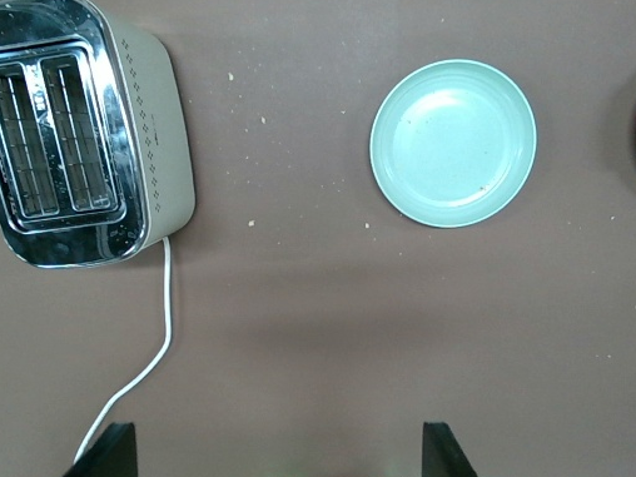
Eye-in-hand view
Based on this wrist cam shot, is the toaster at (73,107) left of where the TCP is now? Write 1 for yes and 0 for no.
1
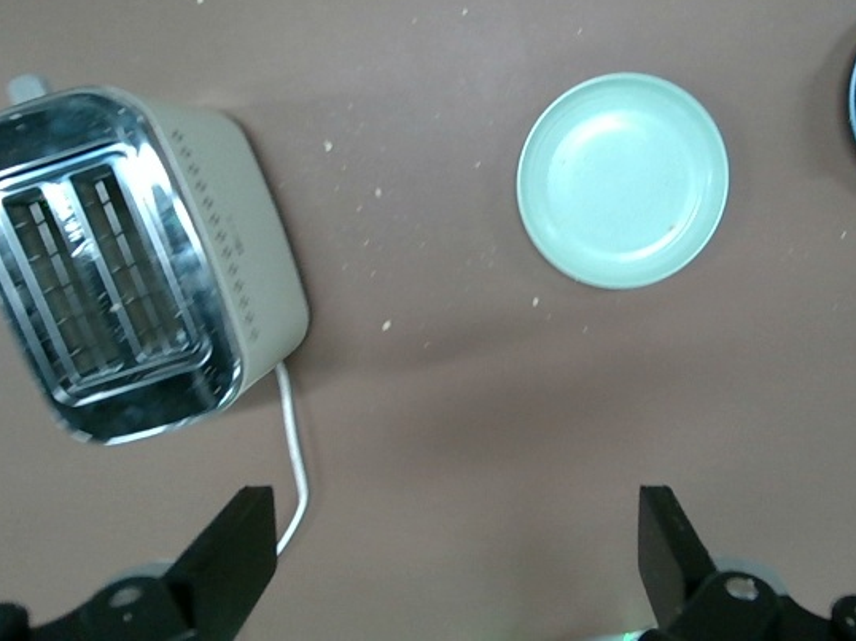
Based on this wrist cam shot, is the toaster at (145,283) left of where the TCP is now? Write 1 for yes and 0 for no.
1
